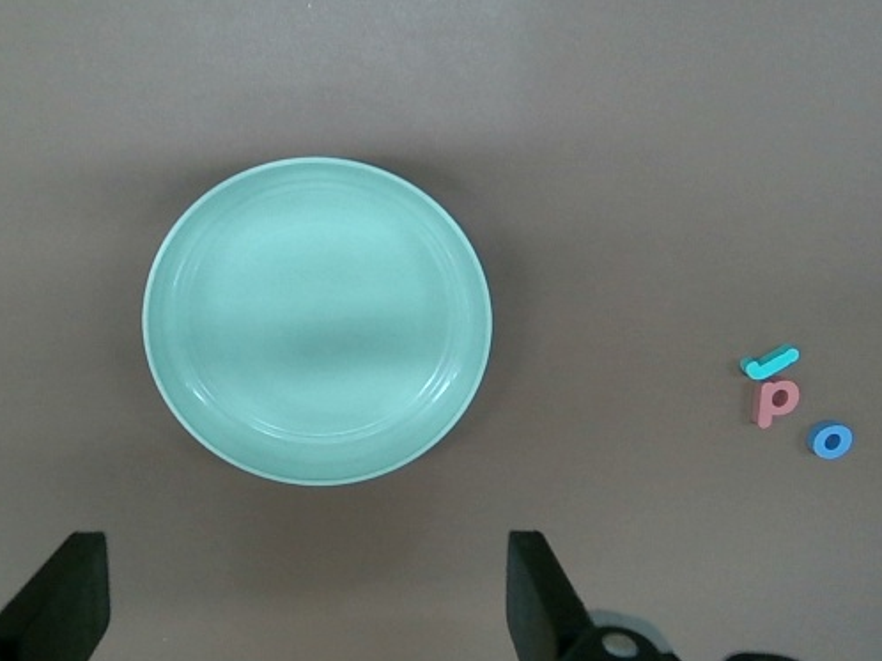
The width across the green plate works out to 196 mm.
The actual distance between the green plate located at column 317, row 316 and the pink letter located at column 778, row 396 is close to 298 mm.
